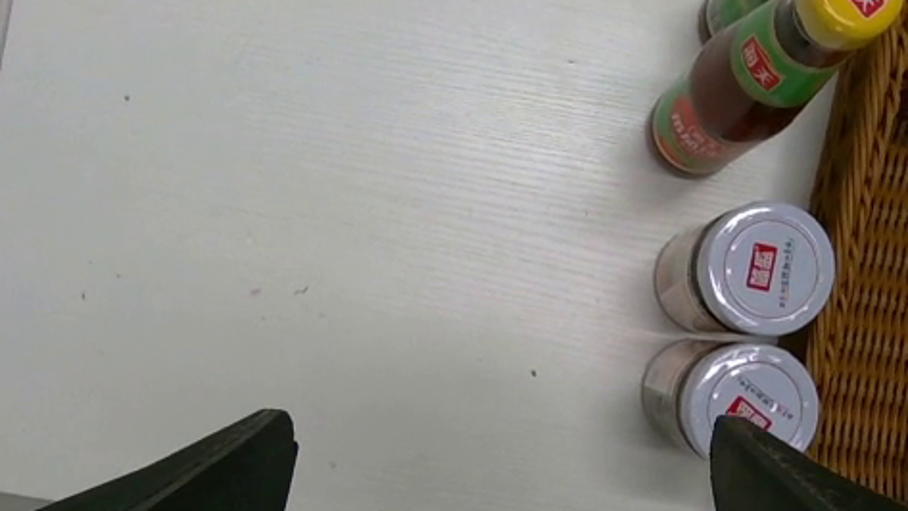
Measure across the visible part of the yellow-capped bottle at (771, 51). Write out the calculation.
Real span ≈ 4.0 cm
Opposite edges: (741, 20), (813, 95)
Apparent span = √((813 - 741)² + (95 - 20)²) = 104 px
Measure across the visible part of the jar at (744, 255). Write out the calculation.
Real span ≈ 5.5 cm
Opposite edges: (744, 208), (744, 331)
Apparent span = 331 - 208 = 123 px
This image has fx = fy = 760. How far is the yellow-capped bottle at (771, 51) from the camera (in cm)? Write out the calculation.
Distance from the camera = focal length × real span / apparent span = 760 × 4.0 / 104 = 29.2 cm
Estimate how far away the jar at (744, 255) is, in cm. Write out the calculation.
Distance from the camera = focal length × real span / apparent span = 760 × 5.5 / 123 = 34.0 cm
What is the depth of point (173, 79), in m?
0.406
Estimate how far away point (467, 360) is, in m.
0.422
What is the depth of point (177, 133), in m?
0.408
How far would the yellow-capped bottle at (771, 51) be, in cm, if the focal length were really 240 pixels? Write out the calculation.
Distance from the camera = focal length × real span / apparent span = 240 × 4.0 / 104 = 9.2 cm
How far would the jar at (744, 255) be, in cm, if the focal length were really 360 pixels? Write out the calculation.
Distance from the camera = focal length × real span / apparent span = 360 × 5.5 / 123 = 16.1 cm
